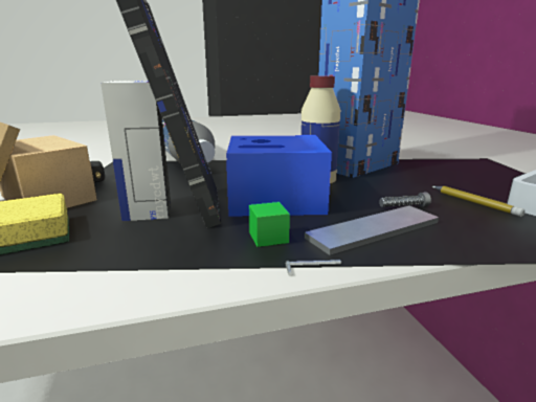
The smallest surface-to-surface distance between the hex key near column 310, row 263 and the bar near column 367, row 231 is 0.5 inches.
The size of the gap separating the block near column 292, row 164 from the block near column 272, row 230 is 1.4 inches.
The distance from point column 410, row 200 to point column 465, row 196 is 3.0 inches.
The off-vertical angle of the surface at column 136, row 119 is 0°.
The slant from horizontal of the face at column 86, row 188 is 90°.
